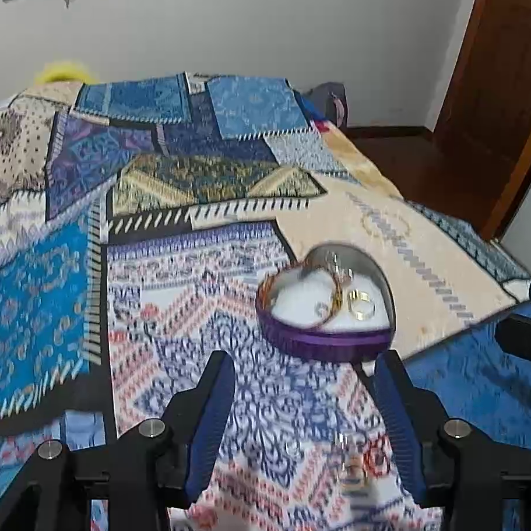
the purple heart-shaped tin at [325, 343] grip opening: 9.6 cm
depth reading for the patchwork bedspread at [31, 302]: 25.6 cm
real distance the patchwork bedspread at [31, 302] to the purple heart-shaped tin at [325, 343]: 26.4 cm
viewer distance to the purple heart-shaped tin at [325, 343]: 23.3 cm
